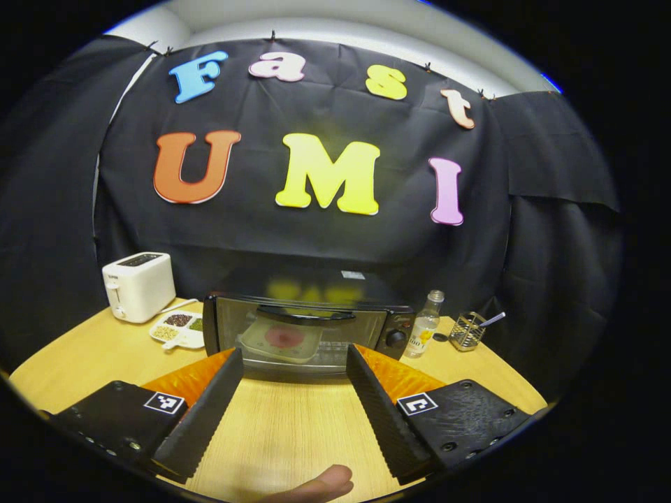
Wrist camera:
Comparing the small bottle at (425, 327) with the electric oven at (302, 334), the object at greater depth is the small bottle.
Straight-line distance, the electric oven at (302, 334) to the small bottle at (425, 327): 11 in.
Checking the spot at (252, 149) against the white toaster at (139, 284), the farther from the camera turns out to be the spot at (252, 149).
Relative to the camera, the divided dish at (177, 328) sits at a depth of 15 in.
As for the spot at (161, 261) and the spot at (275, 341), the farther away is the spot at (161, 261).
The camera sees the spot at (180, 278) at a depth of 24 in.
